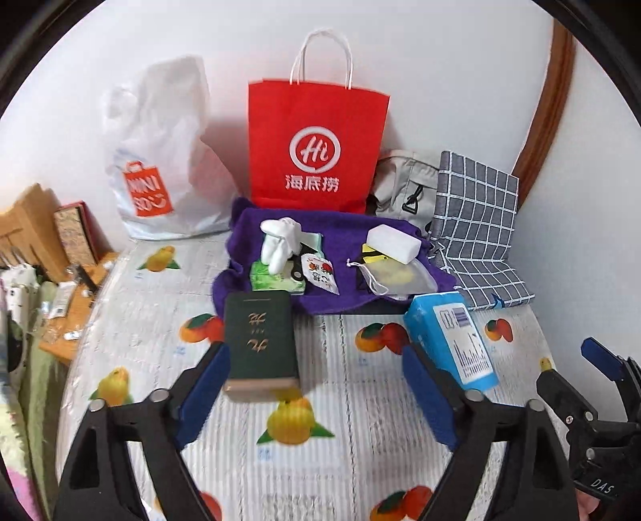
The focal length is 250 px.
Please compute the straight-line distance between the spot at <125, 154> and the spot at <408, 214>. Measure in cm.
52.2 cm
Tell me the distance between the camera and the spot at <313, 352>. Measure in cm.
31.2 cm
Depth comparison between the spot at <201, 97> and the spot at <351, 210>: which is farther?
The spot at <351, 210>
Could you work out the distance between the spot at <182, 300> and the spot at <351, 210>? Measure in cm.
34.9 cm
